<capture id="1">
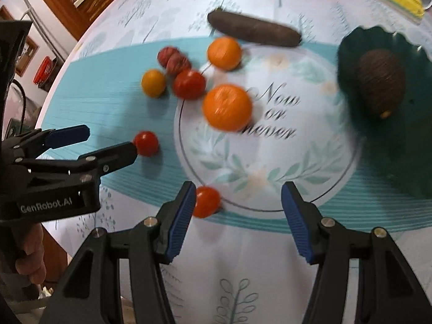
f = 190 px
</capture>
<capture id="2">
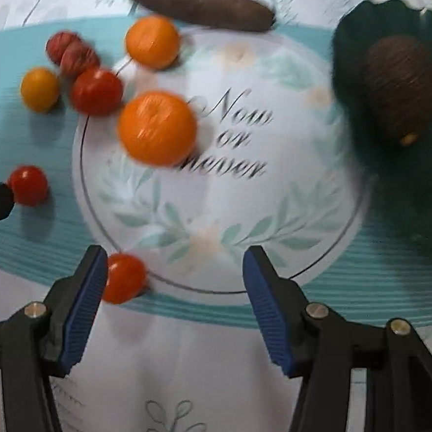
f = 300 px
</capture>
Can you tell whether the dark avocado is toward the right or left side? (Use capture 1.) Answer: Right
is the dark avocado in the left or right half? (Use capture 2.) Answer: Right
